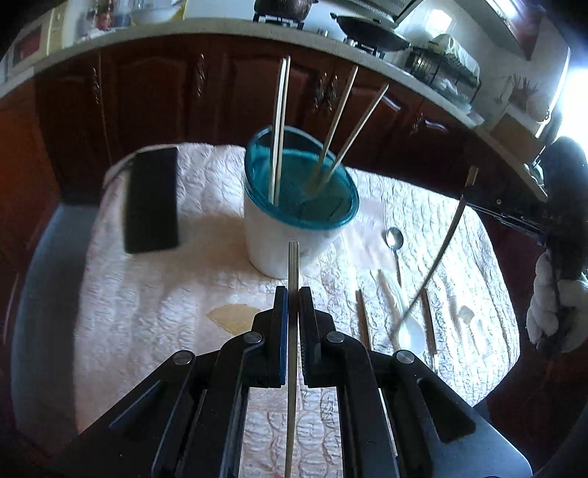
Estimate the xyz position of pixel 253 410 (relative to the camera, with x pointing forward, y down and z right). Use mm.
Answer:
(170, 162, -36)

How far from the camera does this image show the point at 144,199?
26.1 centimetres

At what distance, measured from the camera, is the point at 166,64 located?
46.1 centimetres

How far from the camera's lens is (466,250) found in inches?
16.90

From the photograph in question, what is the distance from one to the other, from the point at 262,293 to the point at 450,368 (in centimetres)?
31.0

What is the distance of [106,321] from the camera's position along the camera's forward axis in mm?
175

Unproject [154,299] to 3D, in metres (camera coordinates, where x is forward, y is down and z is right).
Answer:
(0.212, 0.064, -0.149)

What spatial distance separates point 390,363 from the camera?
6.6 centimetres

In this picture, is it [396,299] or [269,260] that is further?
[396,299]

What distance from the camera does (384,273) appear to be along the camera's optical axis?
12.76 inches

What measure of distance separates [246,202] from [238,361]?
0.539 ft

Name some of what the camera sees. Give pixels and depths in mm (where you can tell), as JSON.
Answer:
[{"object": "metal spoon", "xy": [394, 241], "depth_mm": 375}, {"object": "black phone", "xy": [151, 200], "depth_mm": 263}, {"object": "thin grey metal chopstick", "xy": [293, 265]}, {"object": "white spoon", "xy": [408, 331], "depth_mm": 269}]

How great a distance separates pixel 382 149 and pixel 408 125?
16.6 centimetres

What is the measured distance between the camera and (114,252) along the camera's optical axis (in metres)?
0.23

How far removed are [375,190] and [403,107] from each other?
0.61m

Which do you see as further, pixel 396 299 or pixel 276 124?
pixel 396 299

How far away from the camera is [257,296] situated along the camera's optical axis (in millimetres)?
255
